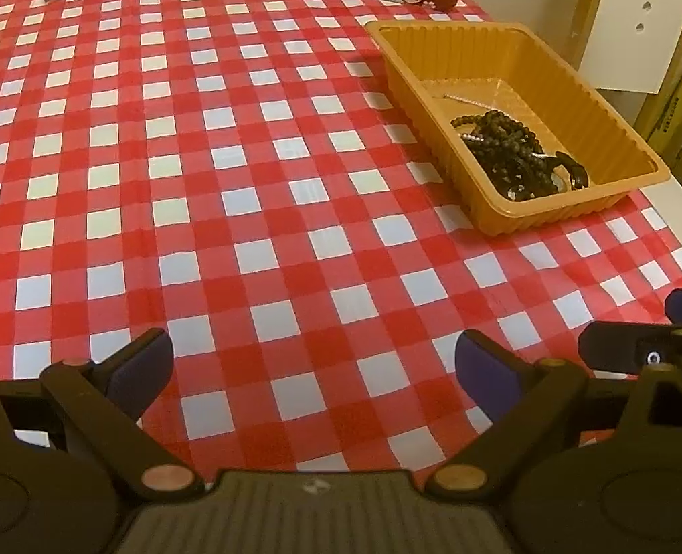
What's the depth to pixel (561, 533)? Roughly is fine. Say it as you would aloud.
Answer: Five centimetres.
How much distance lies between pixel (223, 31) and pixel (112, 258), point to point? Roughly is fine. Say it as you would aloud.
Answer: Thirty-three centimetres.
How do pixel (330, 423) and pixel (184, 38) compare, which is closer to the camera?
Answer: Pixel (330, 423).
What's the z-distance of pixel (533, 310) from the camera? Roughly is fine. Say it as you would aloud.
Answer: Thirty-five centimetres.
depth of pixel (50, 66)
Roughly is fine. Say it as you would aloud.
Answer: Forty-four centimetres.
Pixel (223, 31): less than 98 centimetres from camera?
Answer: Yes.
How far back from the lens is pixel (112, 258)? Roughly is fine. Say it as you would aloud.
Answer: Thirty-three centimetres.
